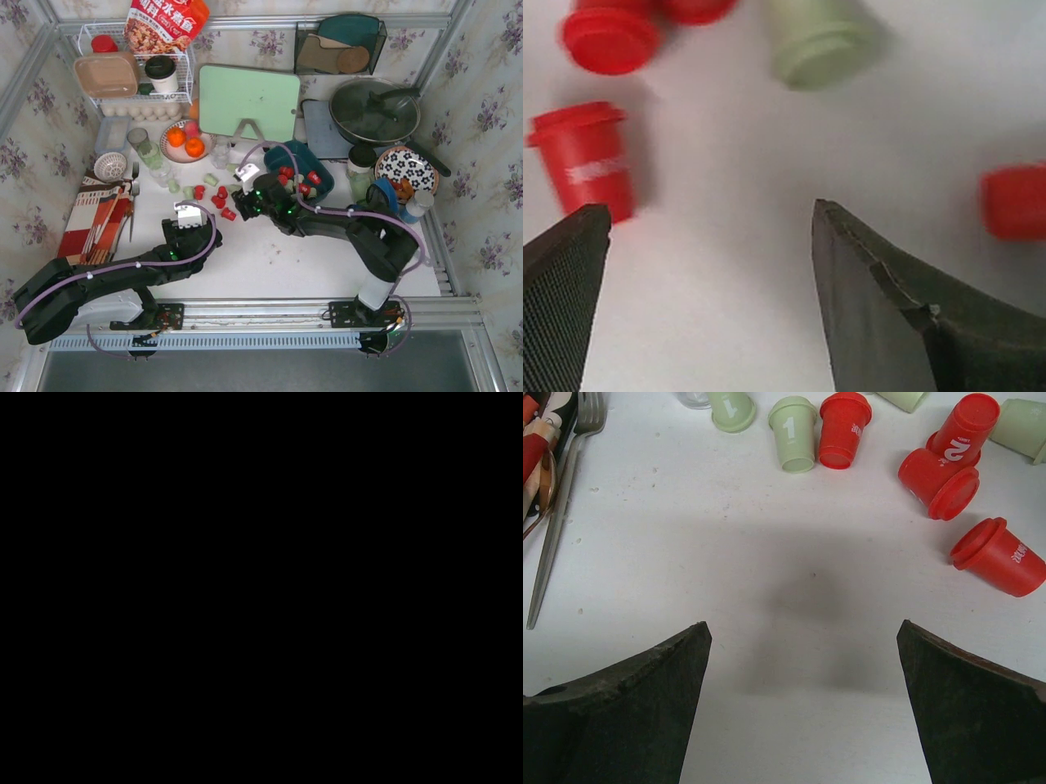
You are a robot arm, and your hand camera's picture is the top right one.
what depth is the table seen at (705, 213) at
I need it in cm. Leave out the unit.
22.5
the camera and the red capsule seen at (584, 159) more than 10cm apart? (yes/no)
yes
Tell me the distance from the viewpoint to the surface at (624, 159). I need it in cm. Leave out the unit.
20.5
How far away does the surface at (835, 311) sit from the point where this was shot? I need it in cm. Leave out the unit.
12.7
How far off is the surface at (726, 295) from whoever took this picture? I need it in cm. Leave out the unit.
22.2
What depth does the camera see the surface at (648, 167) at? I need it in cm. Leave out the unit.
22.4
